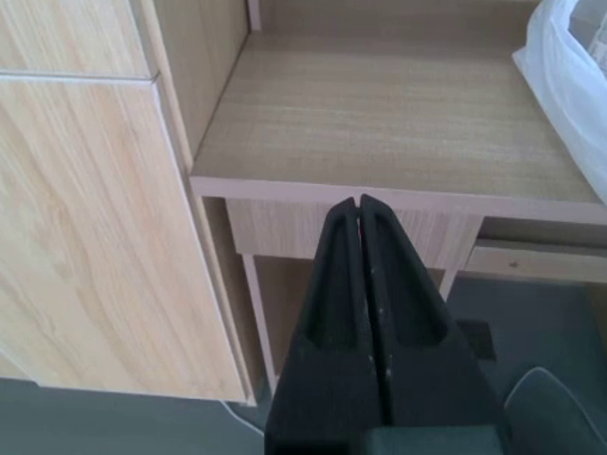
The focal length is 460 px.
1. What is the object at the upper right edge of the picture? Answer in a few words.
A white plastic bag
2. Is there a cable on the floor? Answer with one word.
Yes
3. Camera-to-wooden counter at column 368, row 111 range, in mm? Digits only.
570
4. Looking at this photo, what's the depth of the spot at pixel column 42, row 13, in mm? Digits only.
381
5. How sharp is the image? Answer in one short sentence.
The image is somewhat soft and slightly blurry.
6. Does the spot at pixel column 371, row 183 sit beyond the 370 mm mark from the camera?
Yes.
